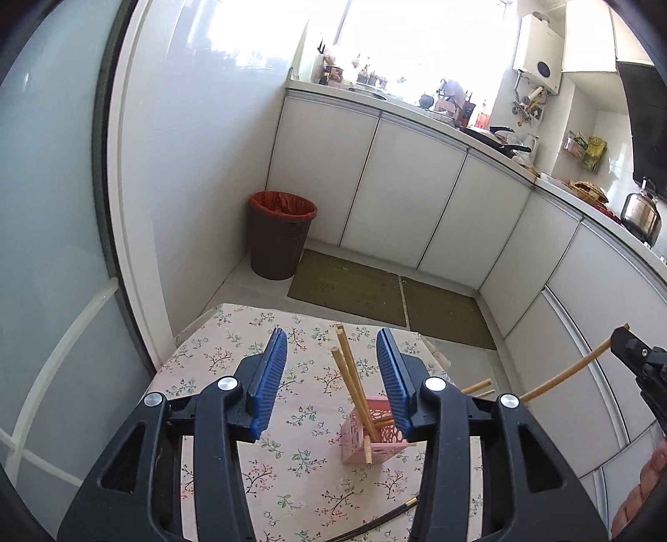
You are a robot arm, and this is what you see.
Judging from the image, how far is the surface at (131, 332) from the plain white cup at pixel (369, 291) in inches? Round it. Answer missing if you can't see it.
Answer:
missing
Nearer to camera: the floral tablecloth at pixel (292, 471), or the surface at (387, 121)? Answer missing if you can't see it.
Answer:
the floral tablecloth at pixel (292, 471)
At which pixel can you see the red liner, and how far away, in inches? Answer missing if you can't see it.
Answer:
(283, 204), 41 inches
